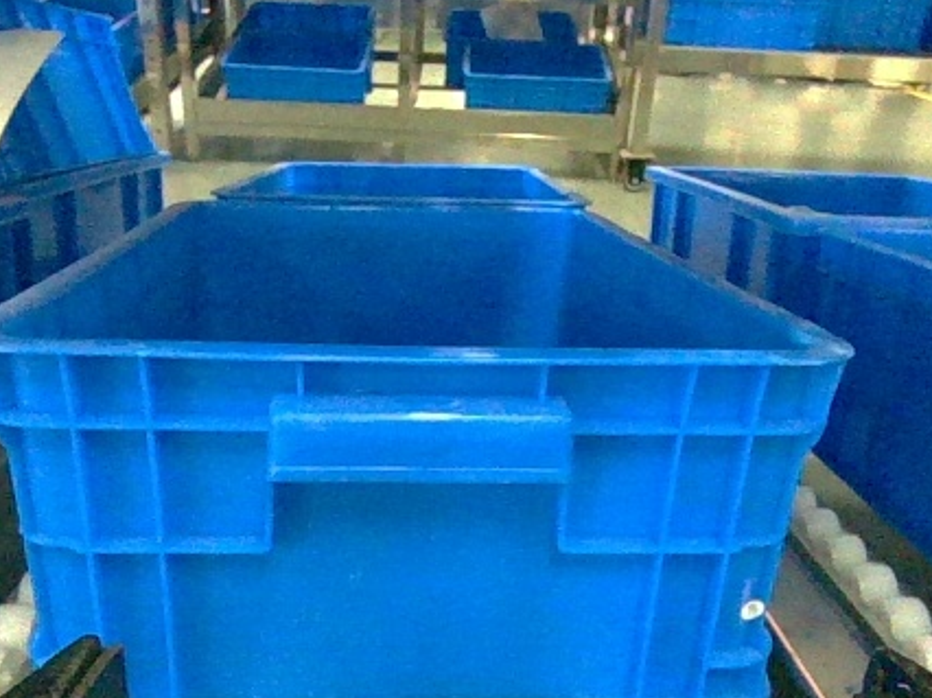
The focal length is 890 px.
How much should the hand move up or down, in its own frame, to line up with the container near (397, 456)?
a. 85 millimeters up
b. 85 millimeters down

b

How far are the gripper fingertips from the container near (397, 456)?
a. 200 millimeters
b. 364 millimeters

a

